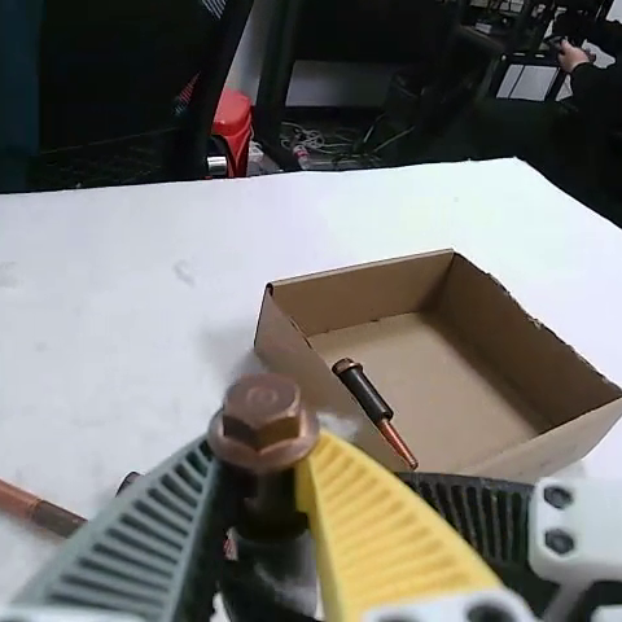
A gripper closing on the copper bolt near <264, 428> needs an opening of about 1.9 centimeters.
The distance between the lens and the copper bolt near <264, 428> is 10.9 centimeters.
